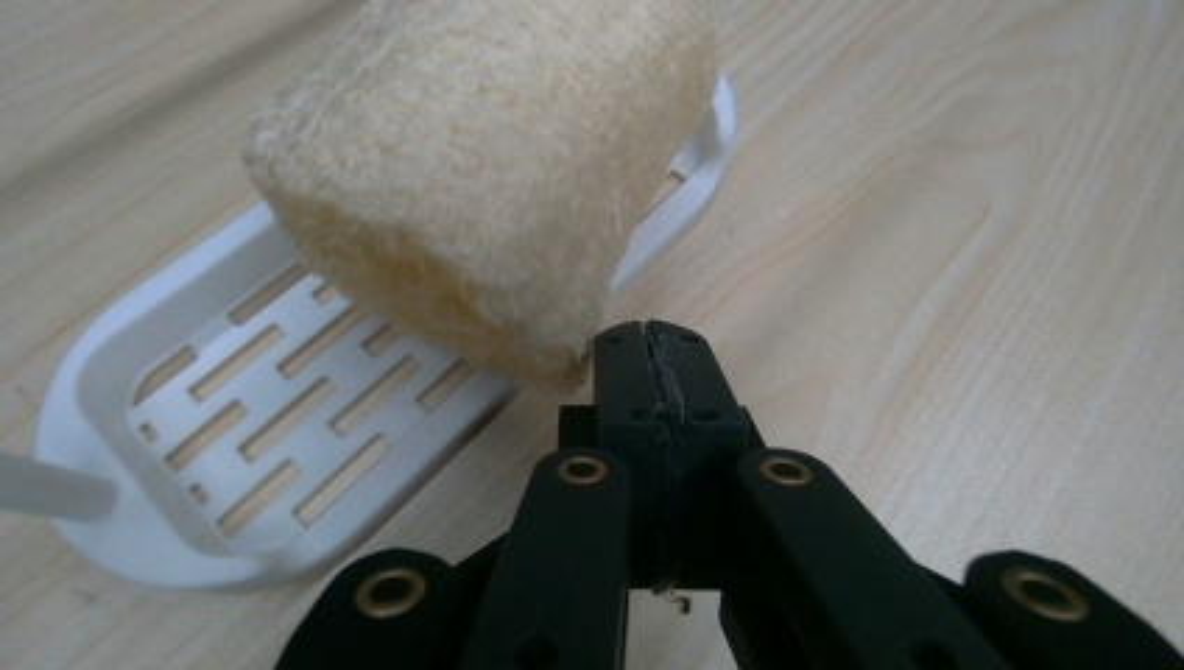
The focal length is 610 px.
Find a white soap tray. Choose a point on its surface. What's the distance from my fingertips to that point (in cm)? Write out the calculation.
Where the fingertips would meet: at (643, 375), depth ≈ 11.4 cm
White soap tray: at (252, 420), depth ≈ 12.5 cm
Ahead = object depth - fingertip depth = 12.5 - 11.4 = 1.1 cm
Right of the fingertips ≈ -8.0 cm
Down from the fingertips ≈ 1.0 cm
Distance = √(ahead² + right² + down²) = √(1.1² + (-8.0)² + 1.0²) = 8.1 cm
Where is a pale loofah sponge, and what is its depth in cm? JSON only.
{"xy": [559, 113], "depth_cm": 9.4}
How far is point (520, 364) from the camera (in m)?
0.091
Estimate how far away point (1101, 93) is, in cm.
17.6
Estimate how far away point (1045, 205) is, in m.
0.159
